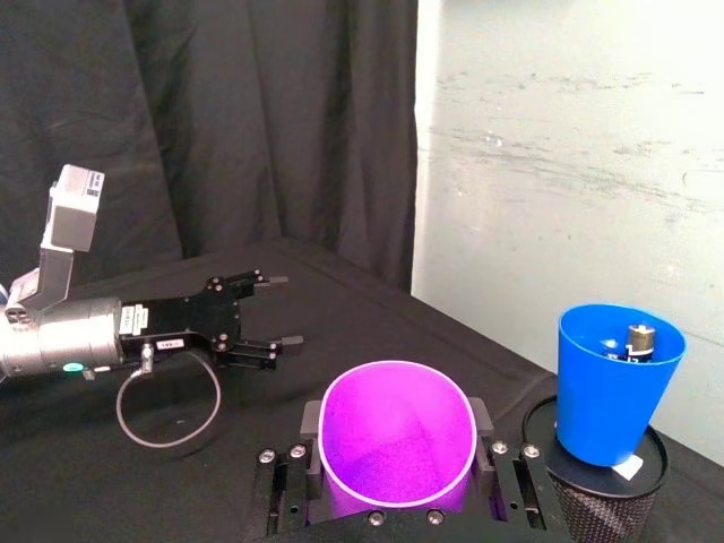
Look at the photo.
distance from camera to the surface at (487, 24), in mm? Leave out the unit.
772
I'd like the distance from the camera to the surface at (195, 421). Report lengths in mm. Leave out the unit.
440
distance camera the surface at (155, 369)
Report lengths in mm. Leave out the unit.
517
